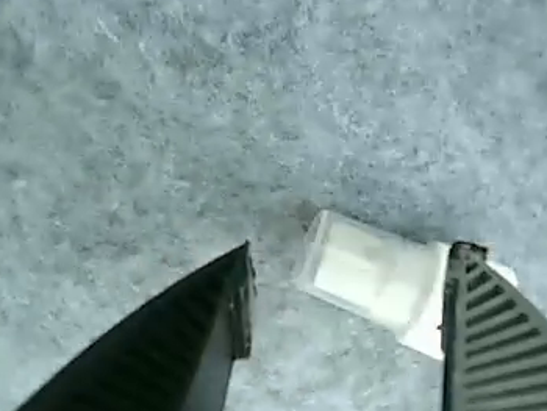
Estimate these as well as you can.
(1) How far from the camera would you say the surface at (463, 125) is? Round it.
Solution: 5 in
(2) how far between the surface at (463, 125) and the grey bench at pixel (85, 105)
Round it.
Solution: 3 in
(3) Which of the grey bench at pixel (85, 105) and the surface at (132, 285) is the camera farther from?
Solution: the surface at (132, 285)
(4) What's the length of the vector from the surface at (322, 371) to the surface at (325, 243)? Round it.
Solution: 2 in
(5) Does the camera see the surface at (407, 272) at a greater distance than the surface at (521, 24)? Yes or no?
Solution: yes
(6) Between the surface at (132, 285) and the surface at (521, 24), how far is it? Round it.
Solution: 4 in
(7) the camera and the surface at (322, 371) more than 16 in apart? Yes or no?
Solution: no
